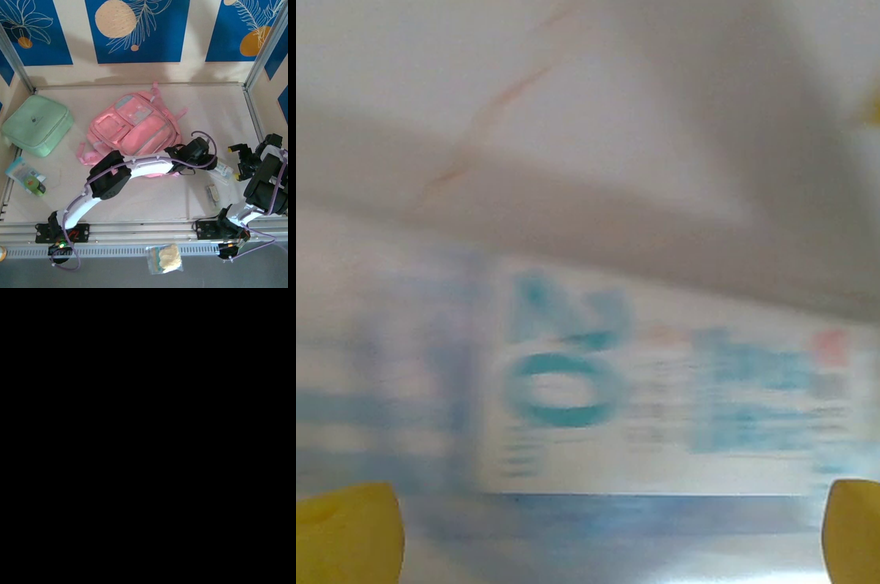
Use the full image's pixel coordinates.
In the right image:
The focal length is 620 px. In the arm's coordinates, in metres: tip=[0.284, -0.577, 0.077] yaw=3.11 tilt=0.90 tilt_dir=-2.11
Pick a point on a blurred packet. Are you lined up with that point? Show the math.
Blurred packet: pixel (679, 396)
Where the gripper would land if it went straight down: (507, 498)
Error right in the image ≈ 0.044 m
Error up in the image ≈ 0.022 m
Image right, in the arm's axes = (cos(yaw), sin(yaw)) = (cos(3.11), sin(3.11)) = (-1.000, 0.032)
Image up, in the arm's axes = (-sin(yaw), cos(yaw)) = (-0.032, -1.000)
Move = error right * image right + error up * image up = 0.044 * (-1.000, 0.032) + 0.022 * (-0.032, -1.000) = (-0.045, -0.021) m
Goal = tip + move = (0.284, -0.577) + (-0.045, -0.021) = (0.239, -0.598) m
Length of the move = sqrt((-0.045)^2 + (-0.021)^2) = 0.050 m
Lined up (within 0.02 m)? 0.050 >= 0.02, so no
